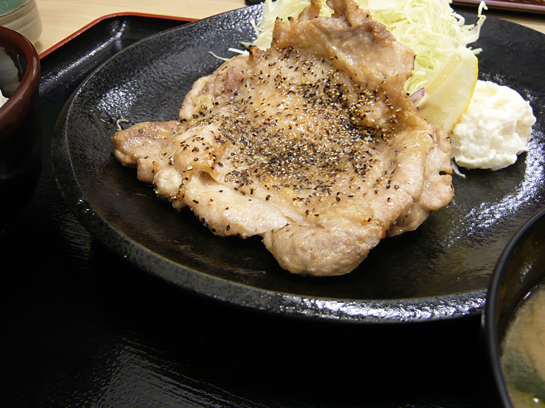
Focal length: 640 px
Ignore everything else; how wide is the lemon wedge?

That'd be about 24 millimetres.

